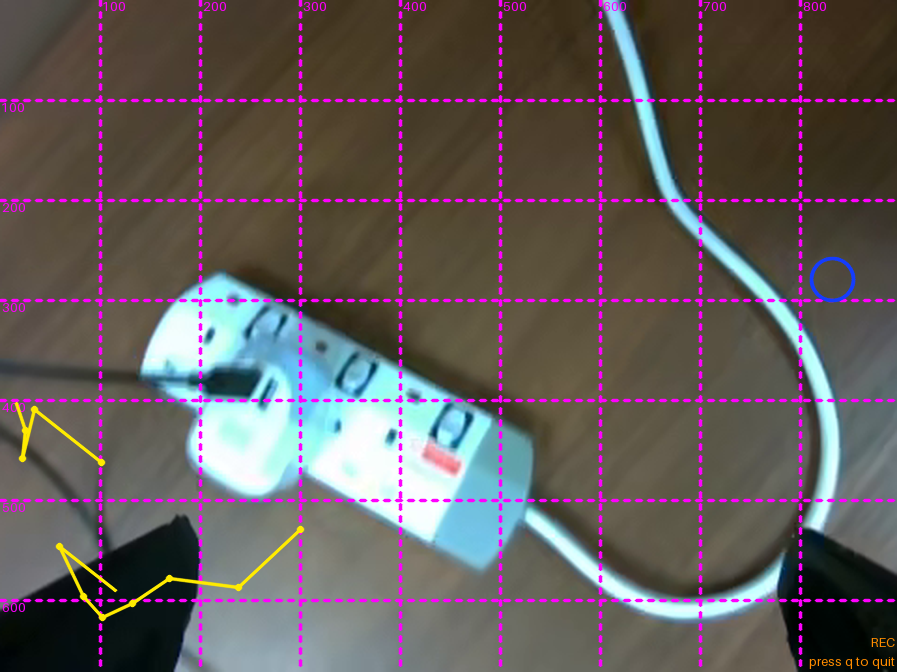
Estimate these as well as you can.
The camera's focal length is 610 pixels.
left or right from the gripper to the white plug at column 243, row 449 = left
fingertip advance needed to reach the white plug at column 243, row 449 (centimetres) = 15
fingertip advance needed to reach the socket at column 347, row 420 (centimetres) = 18
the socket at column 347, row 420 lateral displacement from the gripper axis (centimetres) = 7 to the left
